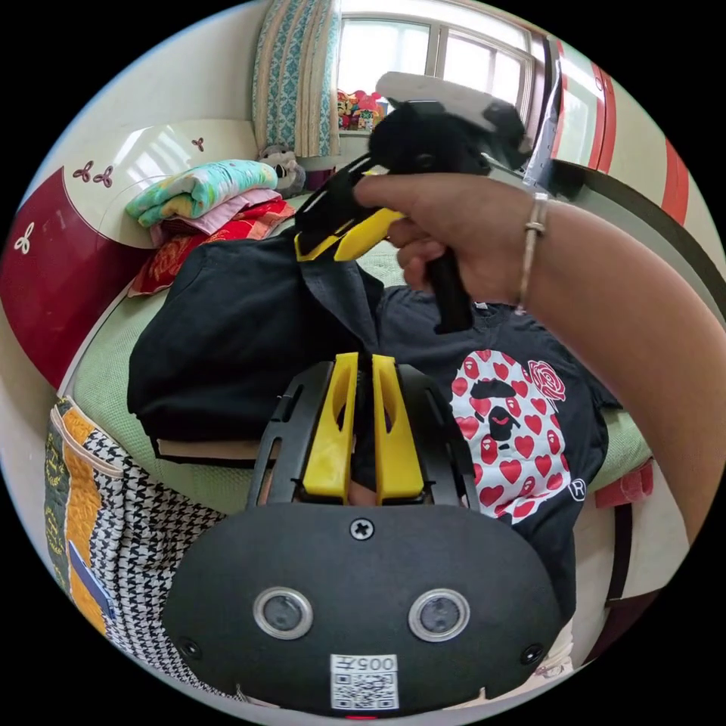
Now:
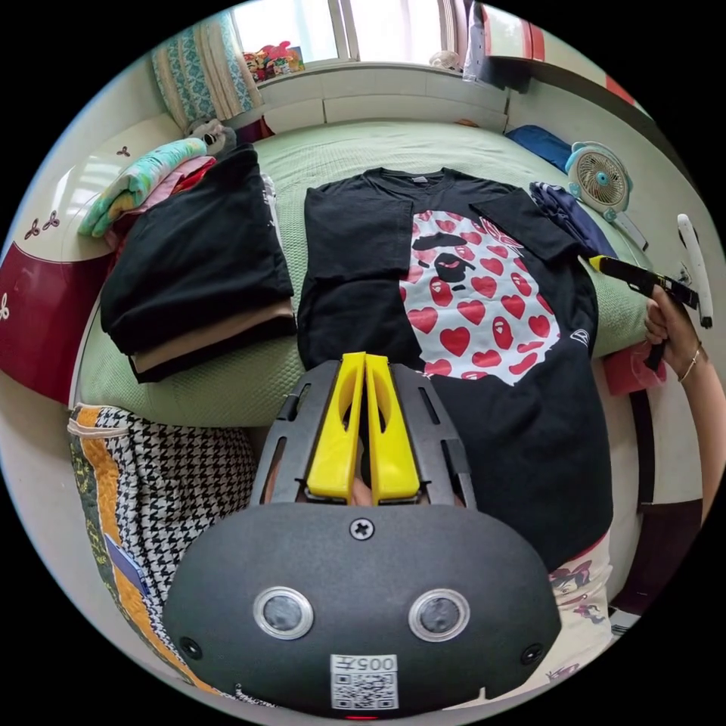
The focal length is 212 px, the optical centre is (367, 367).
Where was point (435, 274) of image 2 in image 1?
[488, 430]
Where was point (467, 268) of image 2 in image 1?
[514, 425]
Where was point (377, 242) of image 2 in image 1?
[441, 381]
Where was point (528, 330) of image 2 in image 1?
[548, 487]
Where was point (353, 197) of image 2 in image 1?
[421, 313]
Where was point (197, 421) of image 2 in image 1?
[211, 505]
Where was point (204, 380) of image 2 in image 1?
[234, 477]
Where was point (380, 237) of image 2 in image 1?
[444, 375]
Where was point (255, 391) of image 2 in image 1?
hidden
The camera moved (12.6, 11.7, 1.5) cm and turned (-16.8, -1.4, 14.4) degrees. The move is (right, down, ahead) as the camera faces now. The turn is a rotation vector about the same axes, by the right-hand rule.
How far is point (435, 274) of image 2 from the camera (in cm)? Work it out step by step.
In image 1: (488, 430)
Lens distortion: too large to triangulate
Depth by eye: about 34.1 cm
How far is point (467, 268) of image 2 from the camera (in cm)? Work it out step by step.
In image 1: (514, 425)
Lens distortion: too large to triangulate
Depth by eye: about 34.5 cm
